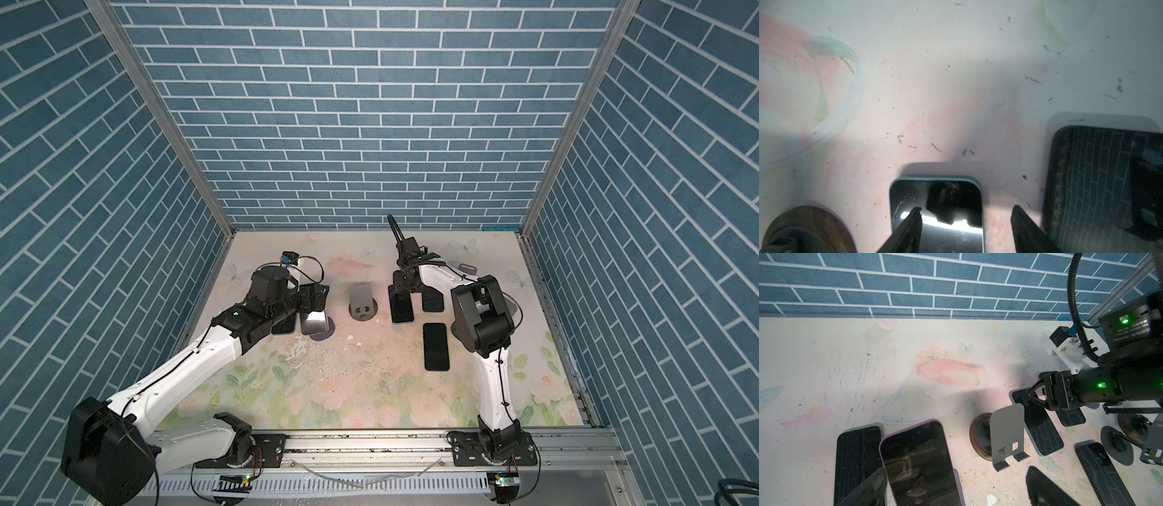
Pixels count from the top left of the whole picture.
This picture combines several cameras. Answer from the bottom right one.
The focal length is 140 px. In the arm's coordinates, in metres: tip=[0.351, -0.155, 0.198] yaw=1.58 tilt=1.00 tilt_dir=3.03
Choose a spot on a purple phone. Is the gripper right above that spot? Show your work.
Purple phone: pixel (916, 463)
Going straight down, the gripper lands at: (940, 476)
Offset right in the image: about -0.029 m
Offset up in the image: about 0.012 m
Image right, in the arm's axes = (cos(yaw), sin(yaw)) = (cos(1.58), sin(1.58)) = (-0.009, 1.000)
Image up, in the arm's axes = (-sin(yaw), cos(yaw)) = (-1.000, -0.009)
Move = offset right * image right + offset up * image up = -0.029 * (-0.009, 1.000) + 0.012 * (-1.000, -0.009) = (-0.012, -0.029) m
Target = tip + move = (0.351, -0.155) + (-0.012, -0.029) = (0.339, -0.184) m
Length of the move = sqrt((-0.012)^2 + (-0.029)^2) = 0.031 m
Lined up (within 0.02 m)? 0.031 >= 0.02, so no
